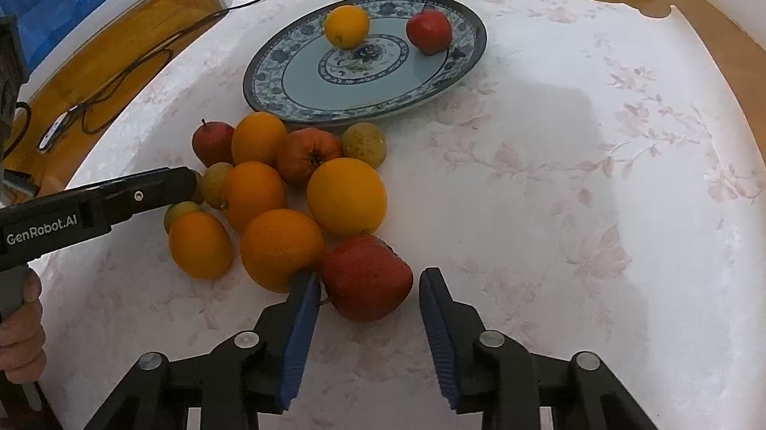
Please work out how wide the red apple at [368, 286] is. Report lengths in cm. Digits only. 3.0
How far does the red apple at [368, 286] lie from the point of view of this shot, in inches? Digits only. 4.1
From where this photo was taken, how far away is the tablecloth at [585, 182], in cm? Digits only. 13.5
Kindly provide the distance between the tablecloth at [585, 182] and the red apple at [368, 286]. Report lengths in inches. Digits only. 4.5
